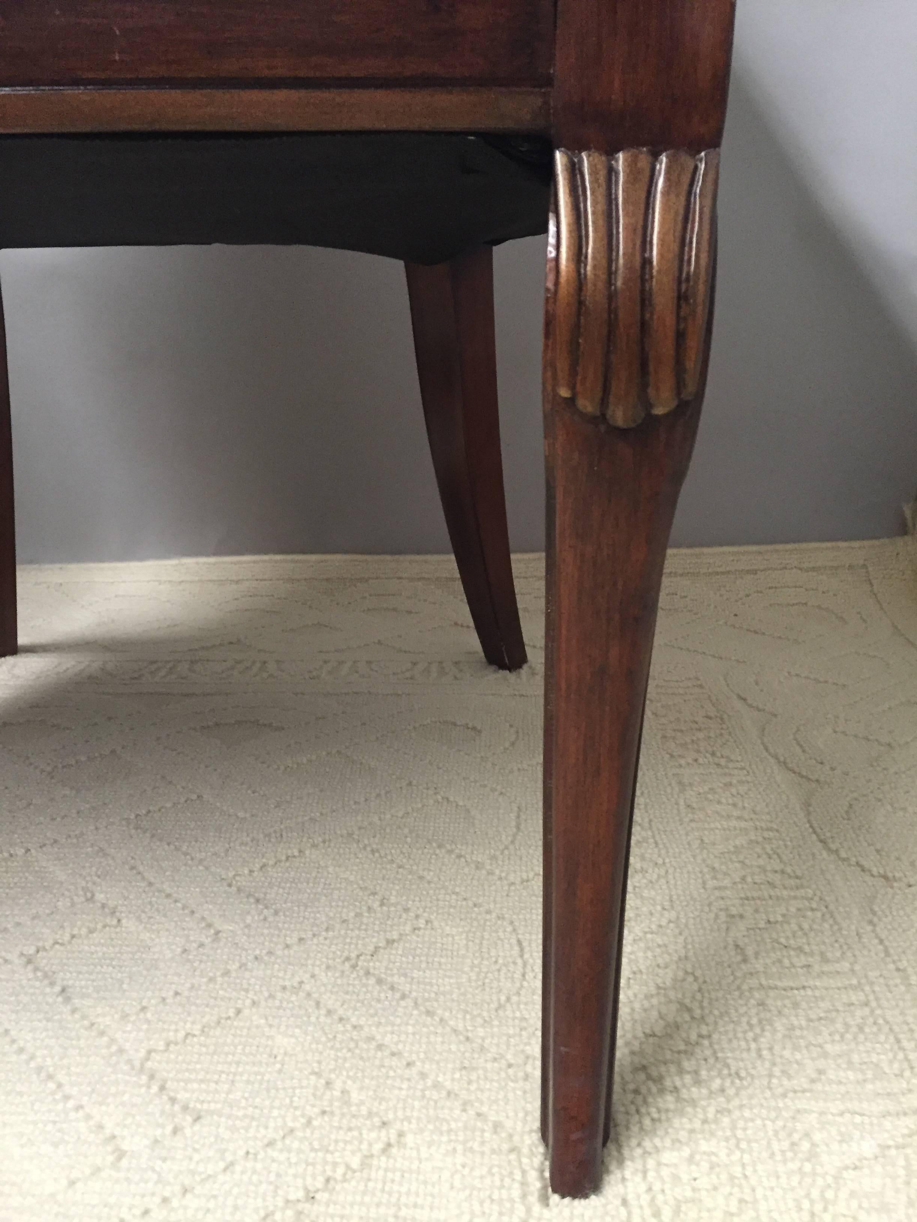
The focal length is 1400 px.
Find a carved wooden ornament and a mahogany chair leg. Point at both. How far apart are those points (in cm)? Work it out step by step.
Carved wooden ornament: pixel (632, 279), depth ≈ 44.8 cm
Mahogany chair leg: pixel (608, 574), depth ≈ 48.8 cm
Offset across the image ≈ 9.4 cm
Depth offset = 48.8 - 44.8 = 4.0 cm
Total distance = sqrt(offset across the image^2 + depth offset^2) = sqrt(9.4^2 + 4.0^2) = 10.2 cm
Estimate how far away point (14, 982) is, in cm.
65.9
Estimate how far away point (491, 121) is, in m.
0.456
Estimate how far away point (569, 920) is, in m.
0.519
